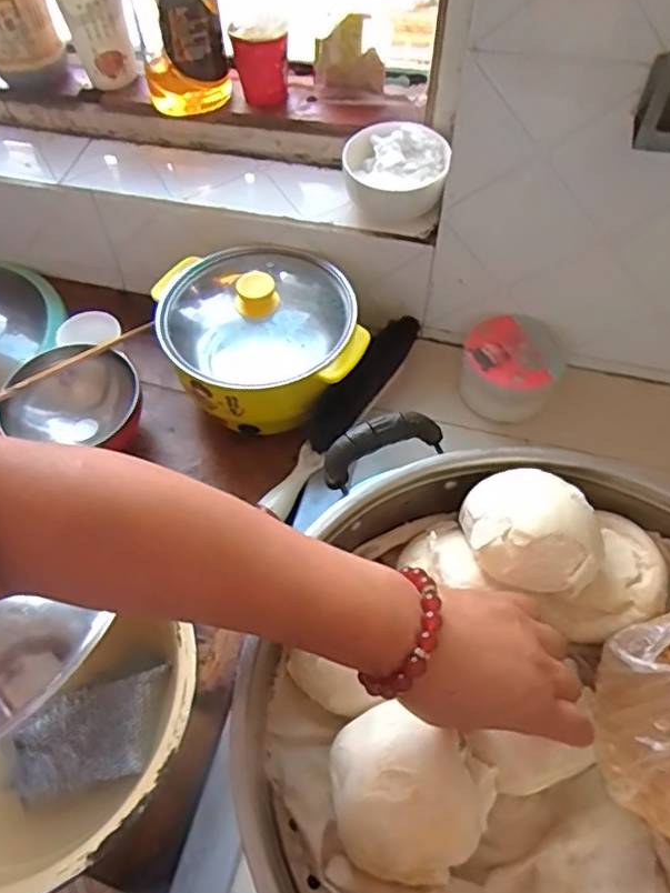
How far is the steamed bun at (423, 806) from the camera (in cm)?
36.3
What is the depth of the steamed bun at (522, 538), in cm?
40.4
